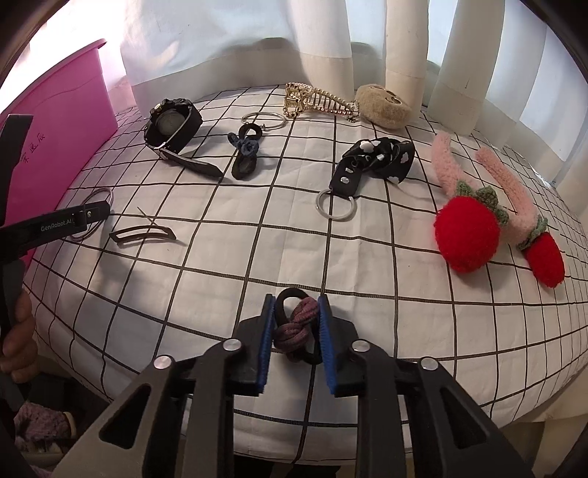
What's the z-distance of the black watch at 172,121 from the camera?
19.8 cm

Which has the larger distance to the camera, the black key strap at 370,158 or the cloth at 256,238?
the black key strap

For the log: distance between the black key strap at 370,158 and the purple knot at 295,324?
14.9 cm

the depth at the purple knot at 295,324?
10.8 cm

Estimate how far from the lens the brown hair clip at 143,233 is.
15.1 cm

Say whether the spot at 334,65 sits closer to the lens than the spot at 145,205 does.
no

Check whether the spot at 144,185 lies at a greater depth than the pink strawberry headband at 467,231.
yes

